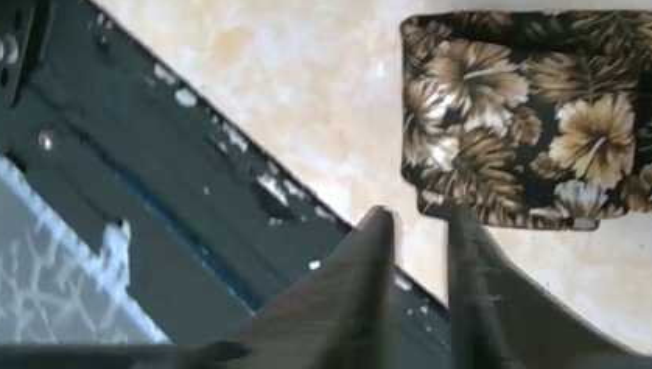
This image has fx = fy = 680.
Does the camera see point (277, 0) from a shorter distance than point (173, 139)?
yep
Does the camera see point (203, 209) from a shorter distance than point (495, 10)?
nope
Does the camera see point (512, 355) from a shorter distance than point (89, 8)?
yep
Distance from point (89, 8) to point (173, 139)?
0.079 metres
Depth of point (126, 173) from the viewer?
0.345 metres
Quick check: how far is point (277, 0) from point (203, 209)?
0.105 metres
